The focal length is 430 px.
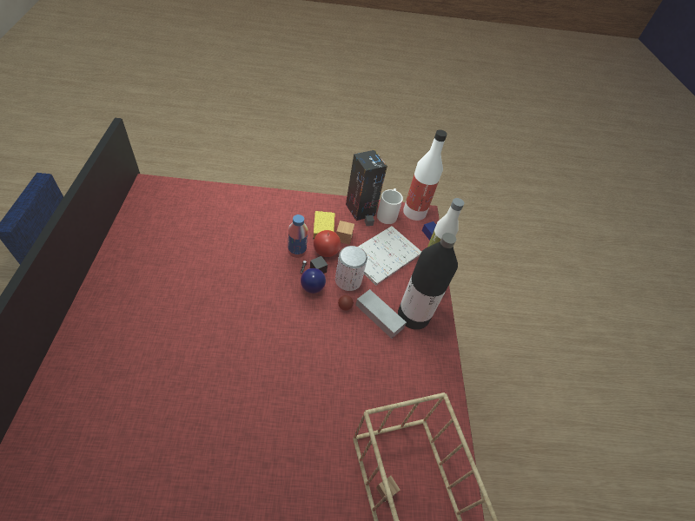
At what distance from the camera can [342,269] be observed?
110.2 centimetres

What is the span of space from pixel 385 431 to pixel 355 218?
25.28 inches

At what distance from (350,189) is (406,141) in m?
1.61

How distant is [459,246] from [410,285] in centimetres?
130.3

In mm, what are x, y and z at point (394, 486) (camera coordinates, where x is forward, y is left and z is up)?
(849, -94, -448)

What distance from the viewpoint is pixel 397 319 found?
109.1 centimetres

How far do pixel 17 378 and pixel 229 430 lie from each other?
0.44m

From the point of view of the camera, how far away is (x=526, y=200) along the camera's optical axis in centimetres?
254.7

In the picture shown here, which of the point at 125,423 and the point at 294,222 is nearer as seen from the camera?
the point at 125,423

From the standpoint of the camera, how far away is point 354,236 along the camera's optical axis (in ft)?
4.24

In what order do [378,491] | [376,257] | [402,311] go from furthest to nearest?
[376,257]
[402,311]
[378,491]

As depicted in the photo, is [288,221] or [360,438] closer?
[360,438]

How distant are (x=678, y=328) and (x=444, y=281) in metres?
1.81

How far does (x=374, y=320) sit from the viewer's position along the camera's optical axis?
43.53 inches

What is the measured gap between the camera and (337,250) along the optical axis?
3.941 feet

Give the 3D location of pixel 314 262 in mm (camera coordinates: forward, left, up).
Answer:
(1169, 89, -6)

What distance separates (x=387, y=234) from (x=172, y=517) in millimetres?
874

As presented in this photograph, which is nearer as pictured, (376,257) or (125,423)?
(125,423)

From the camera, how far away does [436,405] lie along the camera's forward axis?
34.62 inches

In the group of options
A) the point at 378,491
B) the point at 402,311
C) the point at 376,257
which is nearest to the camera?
the point at 378,491

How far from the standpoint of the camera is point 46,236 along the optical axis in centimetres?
92.8

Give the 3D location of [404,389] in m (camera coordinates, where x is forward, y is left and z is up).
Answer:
(1.010, -0.134, -0.304)

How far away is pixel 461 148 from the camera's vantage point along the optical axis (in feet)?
9.18
